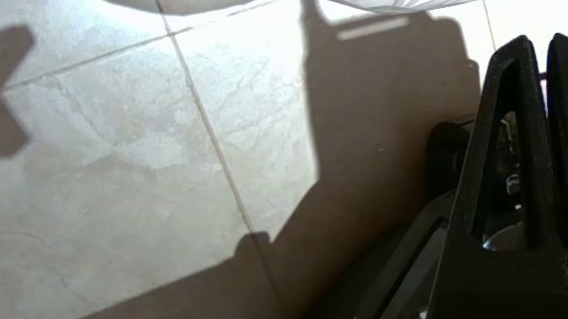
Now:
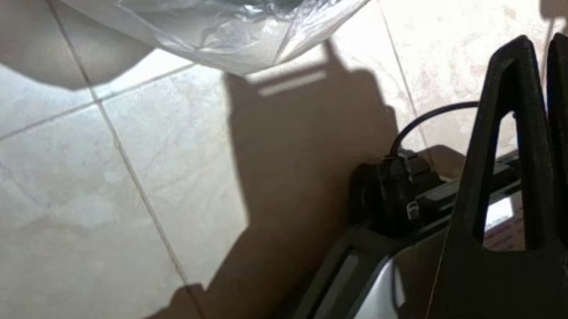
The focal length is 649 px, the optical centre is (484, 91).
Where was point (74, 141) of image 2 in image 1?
[145, 76]
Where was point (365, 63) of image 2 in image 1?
[451, 12]
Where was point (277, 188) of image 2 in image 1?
[351, 141]
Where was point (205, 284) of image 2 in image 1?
[271, 236]
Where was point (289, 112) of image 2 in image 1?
[368, 60]
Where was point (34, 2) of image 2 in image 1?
out of view
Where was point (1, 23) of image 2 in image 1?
out of view
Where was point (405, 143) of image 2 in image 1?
hidden
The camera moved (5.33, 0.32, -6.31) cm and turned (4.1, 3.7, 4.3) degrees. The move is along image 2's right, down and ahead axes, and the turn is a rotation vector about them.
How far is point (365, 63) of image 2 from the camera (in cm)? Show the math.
In image 1: (451, 12)
Lens distortion: small
Corrected for the turn = (451, 12) rotated by (-4.1, -3.7, -4.3) degrees = (405, 63)
Shift in x = 405 - 365 = 40 px
Pixels from centre = 405 - 484 = -79 px
Depth = (focal length * move right - pixels from centre * move ahead) / shift = (649 * 5.33 - (-79) * (-6.31)) / 40 = (3459.17 - 498.49) / 40 = 2960.68 / 40 = 74.0 cm
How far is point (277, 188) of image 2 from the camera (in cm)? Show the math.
In image 1: (351, 141)
Lens distortion: small
Corrected for the turn = (351, 141) rotated by (-4.1, -3.7, -4.3) degrees = (311, 201)
Shift in x = 311 - 277 = 34 px
Pixels from centre = 311 - 484 = -173 px
Depth = (focal length * move right - pixels from centre * move ahead) / shift = (649 * 5.33 - (-173) * (-6.31)) / 34 = (3459.17 - 1091.63) / 34 = 2367.54 / 34 = 69.6 cm
